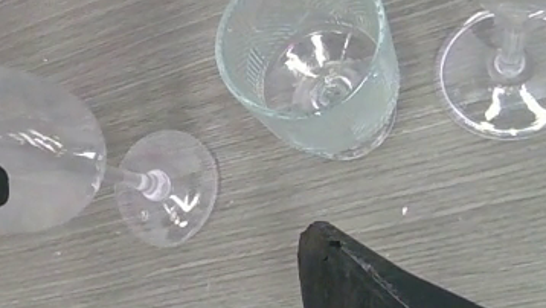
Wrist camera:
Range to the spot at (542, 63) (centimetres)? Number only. 35.3
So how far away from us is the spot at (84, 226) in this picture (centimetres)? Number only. 39.9
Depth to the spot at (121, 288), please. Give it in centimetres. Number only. 38.6
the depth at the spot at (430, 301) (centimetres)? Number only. 10.1
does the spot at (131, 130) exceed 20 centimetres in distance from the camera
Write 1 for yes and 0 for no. 1
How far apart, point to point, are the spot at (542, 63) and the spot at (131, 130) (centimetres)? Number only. 22.6
